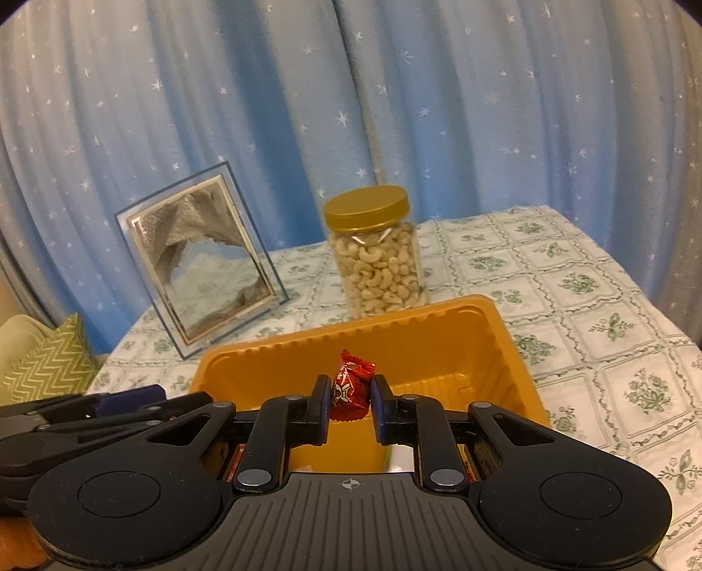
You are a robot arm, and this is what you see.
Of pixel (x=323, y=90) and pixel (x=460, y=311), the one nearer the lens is pixel (x=460, y=311).
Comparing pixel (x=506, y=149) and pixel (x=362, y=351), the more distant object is pixel (x=506, y=149).
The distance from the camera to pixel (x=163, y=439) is 6.8 centimetres.
